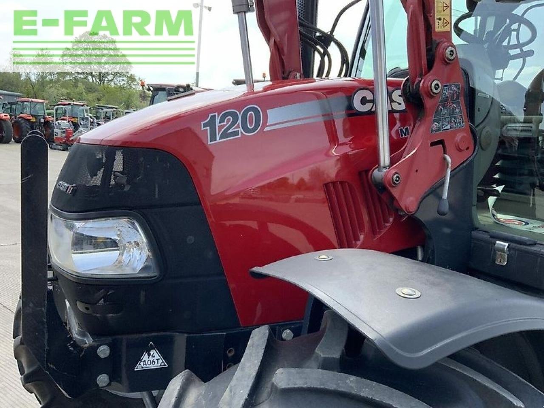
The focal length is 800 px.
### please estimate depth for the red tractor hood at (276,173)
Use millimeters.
2230 millimeters

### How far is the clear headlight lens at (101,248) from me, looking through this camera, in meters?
2.139 meters

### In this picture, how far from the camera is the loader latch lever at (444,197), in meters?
2.268 meters

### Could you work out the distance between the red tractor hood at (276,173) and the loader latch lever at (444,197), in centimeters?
48.2 centimeters

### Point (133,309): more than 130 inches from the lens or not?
no

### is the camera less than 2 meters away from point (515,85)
no

